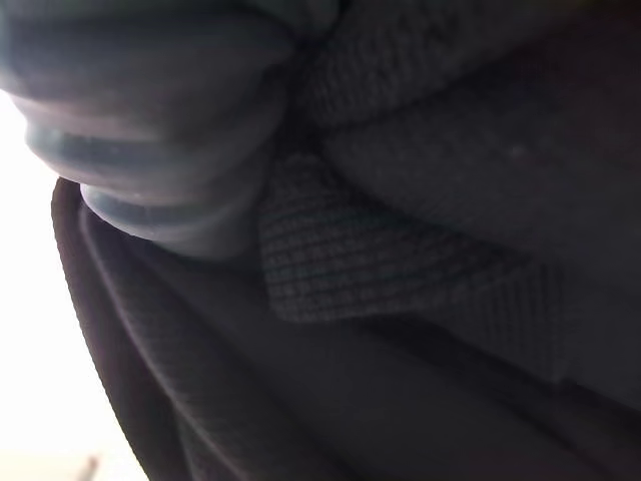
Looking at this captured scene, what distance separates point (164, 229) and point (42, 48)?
31mm

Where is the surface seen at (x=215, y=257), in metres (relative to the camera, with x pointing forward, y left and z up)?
(0.066, 0.019, 0.000)

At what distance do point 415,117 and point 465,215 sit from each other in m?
0.02

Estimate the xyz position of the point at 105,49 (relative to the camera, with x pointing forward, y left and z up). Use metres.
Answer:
(0.044, 0.028, 0.028)

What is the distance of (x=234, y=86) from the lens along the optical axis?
2.12 inches

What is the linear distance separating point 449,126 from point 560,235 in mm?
26

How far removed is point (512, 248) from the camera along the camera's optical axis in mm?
56

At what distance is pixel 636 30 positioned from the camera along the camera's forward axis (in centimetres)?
4.6

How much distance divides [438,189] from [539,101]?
20 mm

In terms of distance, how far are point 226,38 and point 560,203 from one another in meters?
0.06

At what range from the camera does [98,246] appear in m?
0.07

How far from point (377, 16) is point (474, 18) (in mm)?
16

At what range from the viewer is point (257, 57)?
53mm

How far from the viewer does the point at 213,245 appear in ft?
0.21

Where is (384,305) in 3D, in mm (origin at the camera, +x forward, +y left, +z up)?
(59, -14, -9)

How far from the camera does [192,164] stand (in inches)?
2.19

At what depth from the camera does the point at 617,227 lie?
0.174 ft

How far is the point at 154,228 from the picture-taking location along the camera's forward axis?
0.201 ft
